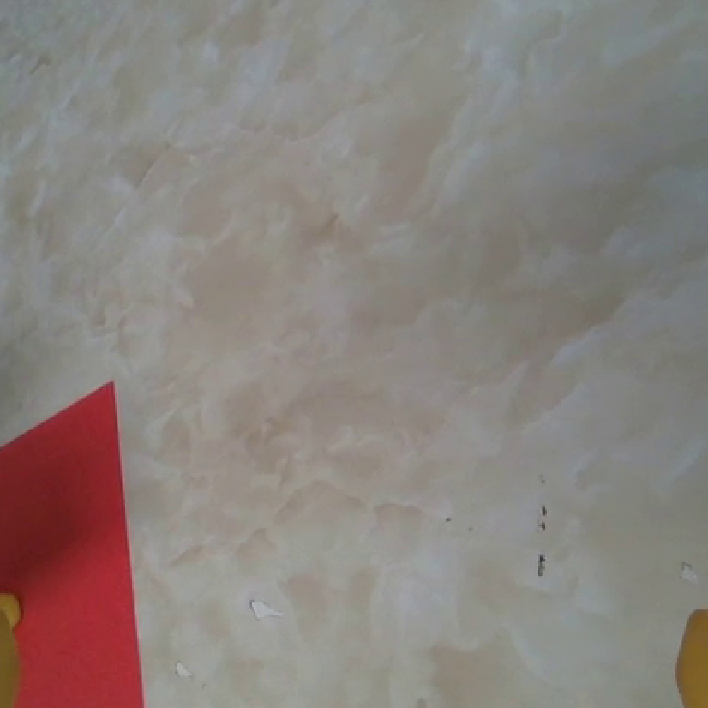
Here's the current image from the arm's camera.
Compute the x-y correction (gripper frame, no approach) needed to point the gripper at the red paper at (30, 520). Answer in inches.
left by 6.8in, down by 6.0in
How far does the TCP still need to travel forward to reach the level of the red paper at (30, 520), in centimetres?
23.3cm
